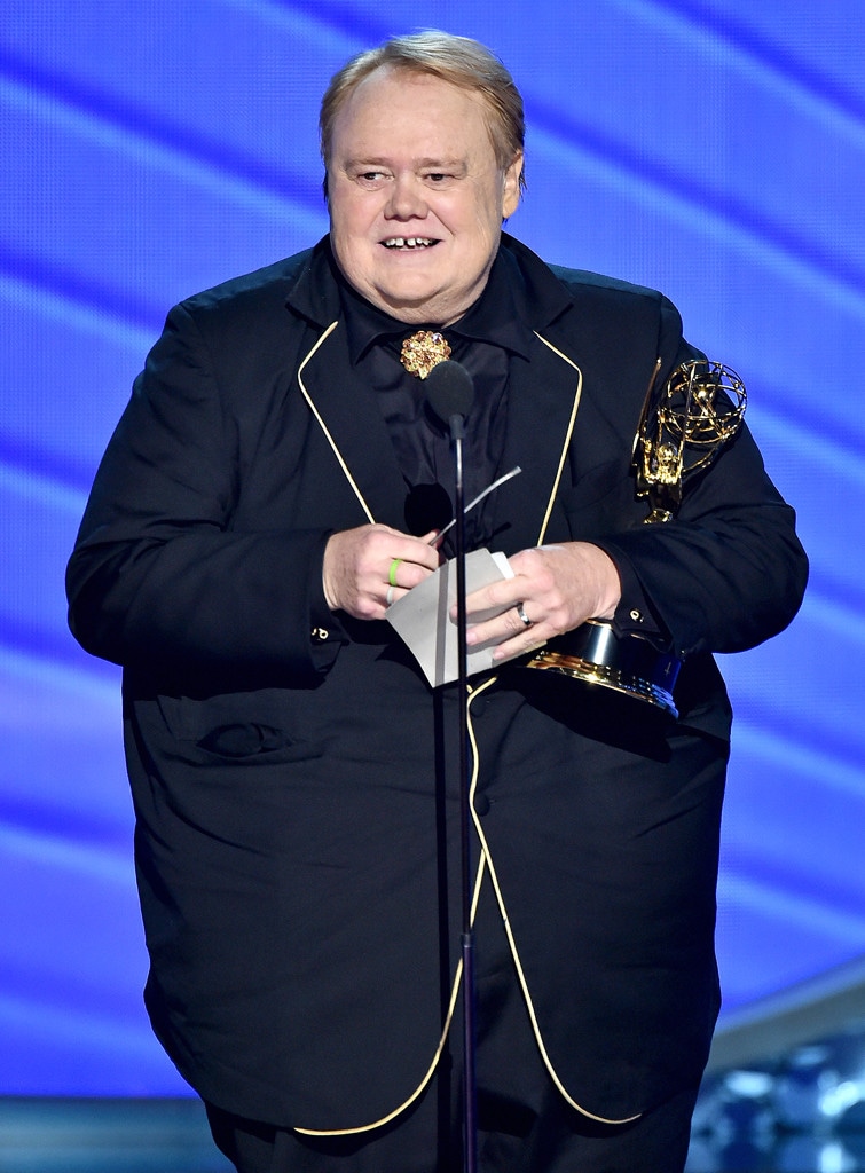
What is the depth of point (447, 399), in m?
12.07
